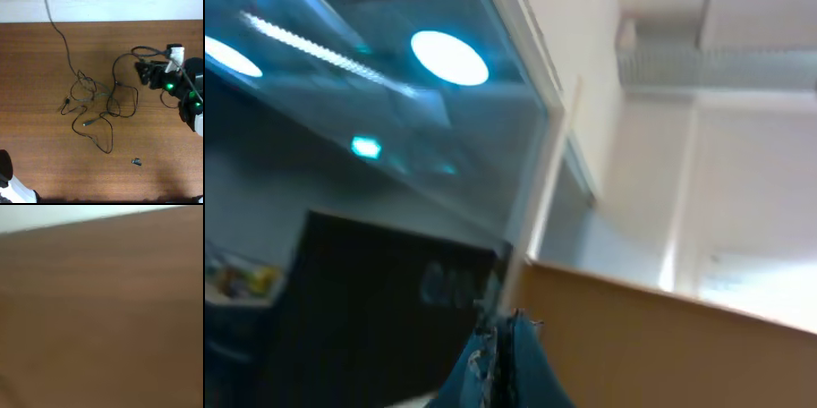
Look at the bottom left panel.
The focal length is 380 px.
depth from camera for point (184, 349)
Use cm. 35.3 cm.
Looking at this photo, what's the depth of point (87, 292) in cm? 49.8 cm.
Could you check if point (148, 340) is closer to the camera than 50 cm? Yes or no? Yes.
